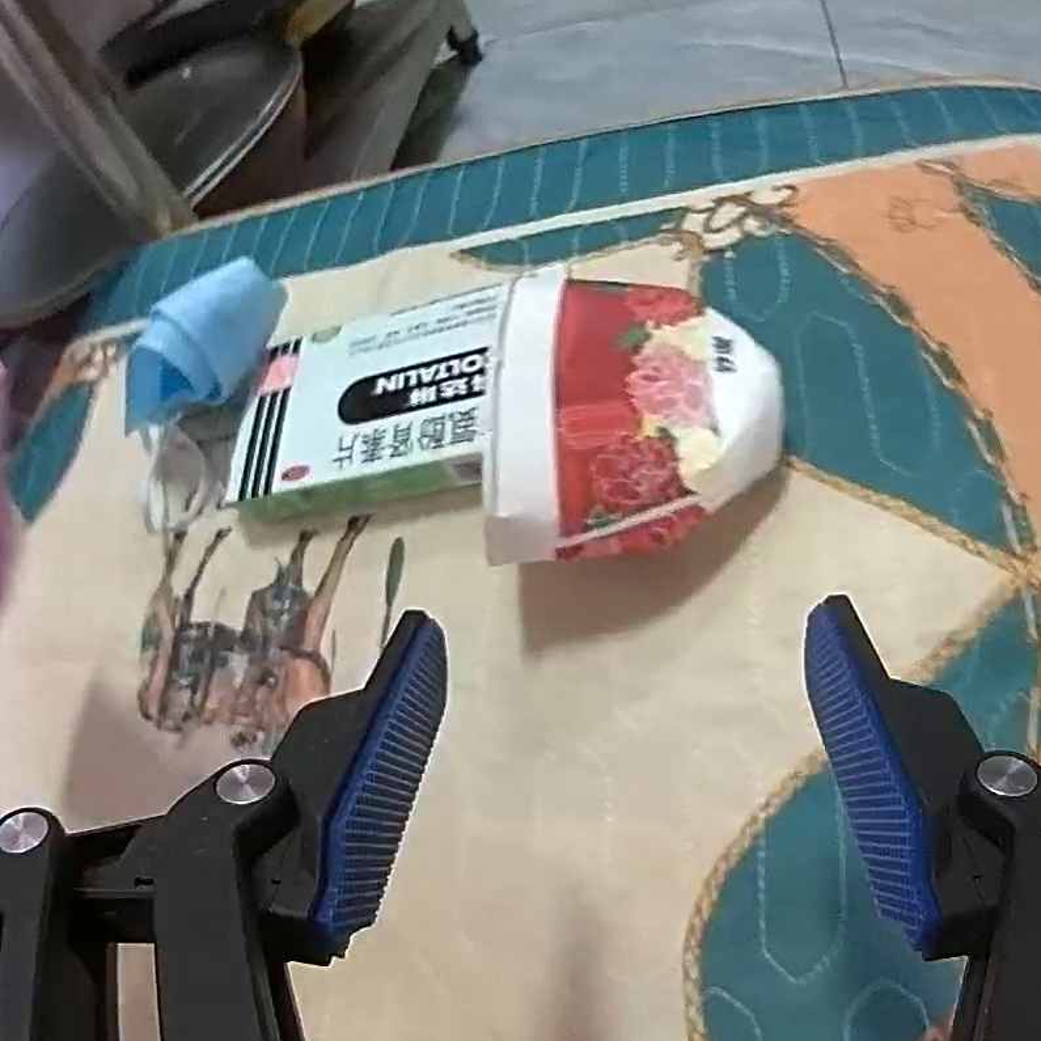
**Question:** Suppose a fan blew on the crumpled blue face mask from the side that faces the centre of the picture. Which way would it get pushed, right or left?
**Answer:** Left.

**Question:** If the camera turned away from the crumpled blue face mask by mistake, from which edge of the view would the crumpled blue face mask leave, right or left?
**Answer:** Left.

